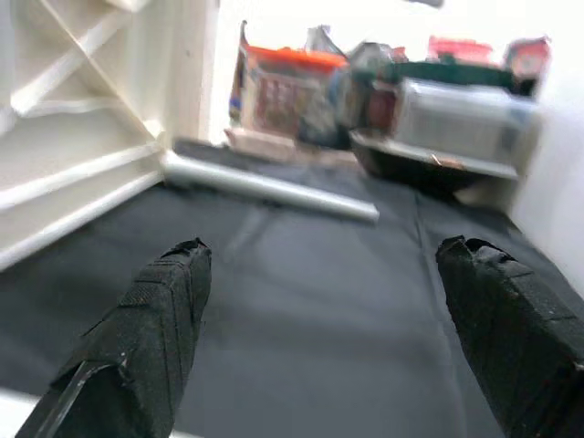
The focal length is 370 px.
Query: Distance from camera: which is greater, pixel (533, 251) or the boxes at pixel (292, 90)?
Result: the boxes at pixel (292, 90)
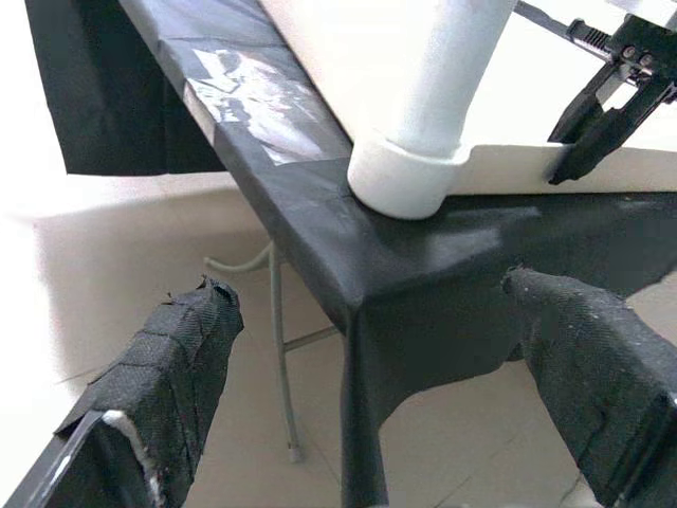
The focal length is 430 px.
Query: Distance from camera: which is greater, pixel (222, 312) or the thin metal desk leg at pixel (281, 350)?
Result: the thin metal desk leg at pixel (281, 350)
